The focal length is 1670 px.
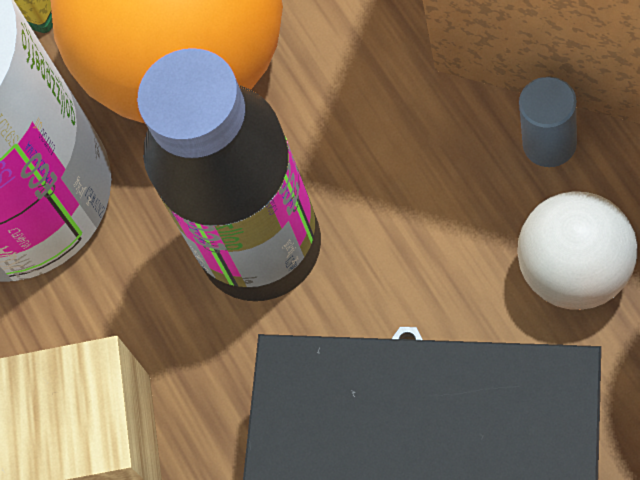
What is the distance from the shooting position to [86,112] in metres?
0.64

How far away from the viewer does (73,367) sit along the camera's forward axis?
0.55m

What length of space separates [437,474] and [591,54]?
0.510 feet

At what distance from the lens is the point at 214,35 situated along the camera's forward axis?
0.57 meters

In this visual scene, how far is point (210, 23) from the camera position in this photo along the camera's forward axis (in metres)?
0.57

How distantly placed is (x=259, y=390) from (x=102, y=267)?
108mm

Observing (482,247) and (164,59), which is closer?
(164,59)

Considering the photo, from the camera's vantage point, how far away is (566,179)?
0.60 m

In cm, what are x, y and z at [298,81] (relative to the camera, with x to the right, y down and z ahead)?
(-0.8, -5.9, 62.7)

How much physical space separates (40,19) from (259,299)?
5.66 inches

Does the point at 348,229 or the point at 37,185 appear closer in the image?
the point at 37,185

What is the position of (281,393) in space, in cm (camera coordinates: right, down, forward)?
(-1.2, 4.8, 52.7)

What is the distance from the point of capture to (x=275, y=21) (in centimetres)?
59.0

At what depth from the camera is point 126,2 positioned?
0.56m

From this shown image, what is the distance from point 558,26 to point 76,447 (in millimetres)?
210

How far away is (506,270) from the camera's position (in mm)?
586
